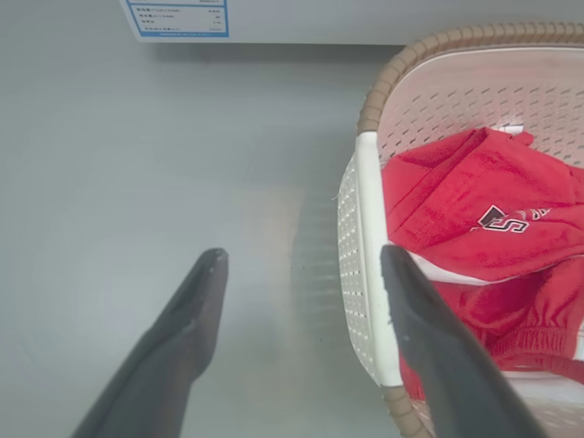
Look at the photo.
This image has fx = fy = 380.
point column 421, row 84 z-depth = 0.222 meters.
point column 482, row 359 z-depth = 0.063 meters.
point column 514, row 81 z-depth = 0.242 meters.
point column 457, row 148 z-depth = 0.294 meters.
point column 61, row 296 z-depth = 0.300 meters.
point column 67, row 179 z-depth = 0.315 meters.
